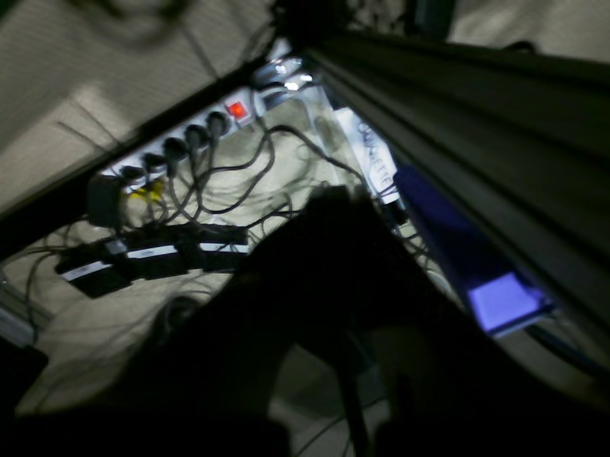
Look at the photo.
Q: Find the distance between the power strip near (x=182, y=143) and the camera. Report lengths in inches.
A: I'd say 23.5 in.
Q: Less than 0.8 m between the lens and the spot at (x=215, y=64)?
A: Yes
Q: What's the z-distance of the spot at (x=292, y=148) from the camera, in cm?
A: I'd say 69.2 cm.
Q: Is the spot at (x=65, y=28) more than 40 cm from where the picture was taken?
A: Yes
